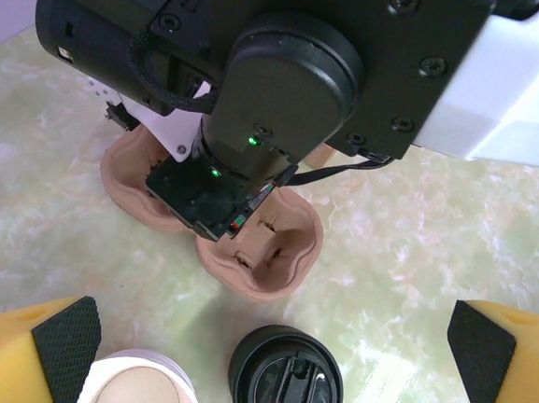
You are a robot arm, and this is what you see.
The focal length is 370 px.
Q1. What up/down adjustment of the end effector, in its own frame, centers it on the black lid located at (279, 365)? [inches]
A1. 7.5 down

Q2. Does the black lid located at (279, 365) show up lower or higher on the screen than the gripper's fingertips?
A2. lower

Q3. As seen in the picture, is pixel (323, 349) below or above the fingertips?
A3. below

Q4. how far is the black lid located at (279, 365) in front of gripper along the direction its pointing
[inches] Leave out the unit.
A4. 4.2

